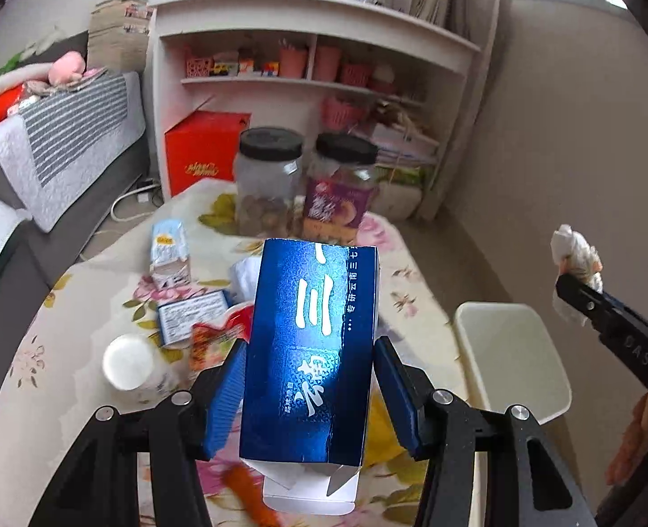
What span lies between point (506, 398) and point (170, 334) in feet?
2.02

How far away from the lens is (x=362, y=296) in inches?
4.66

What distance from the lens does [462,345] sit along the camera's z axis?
1.115 ft

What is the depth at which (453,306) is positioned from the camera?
768mm

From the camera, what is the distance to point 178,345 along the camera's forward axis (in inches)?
10.33

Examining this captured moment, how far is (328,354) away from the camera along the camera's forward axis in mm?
106

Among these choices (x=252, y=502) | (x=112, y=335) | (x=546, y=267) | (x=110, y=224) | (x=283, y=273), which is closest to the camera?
(x=283, y=273)

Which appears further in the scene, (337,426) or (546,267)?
(546,267)

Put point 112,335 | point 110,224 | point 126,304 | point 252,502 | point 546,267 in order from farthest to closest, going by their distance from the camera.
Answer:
point 110,224 > point 546,267 > point 126,304 > point 112,335 > point 252,502

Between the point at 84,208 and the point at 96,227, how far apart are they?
112 millimetres

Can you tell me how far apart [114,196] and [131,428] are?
106.3cm

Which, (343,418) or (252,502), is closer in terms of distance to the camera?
(343,418)

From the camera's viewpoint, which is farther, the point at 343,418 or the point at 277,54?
the point at 277,54

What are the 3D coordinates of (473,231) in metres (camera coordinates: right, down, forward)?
(0.549, -0.123, 0.900)

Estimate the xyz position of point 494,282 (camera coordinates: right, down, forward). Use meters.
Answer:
(0.561, 0.057, 0.777)

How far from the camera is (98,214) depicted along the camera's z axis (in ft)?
2.25

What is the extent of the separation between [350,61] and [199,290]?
1.07 m

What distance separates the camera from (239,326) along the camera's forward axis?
0.797 feet

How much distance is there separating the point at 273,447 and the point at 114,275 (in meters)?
0.39

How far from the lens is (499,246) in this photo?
30.43 inches

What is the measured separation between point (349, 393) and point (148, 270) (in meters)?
0.37

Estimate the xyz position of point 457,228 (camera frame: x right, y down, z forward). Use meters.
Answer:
(0.516, -0.138, 0.977)

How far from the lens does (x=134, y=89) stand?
0.70 meters
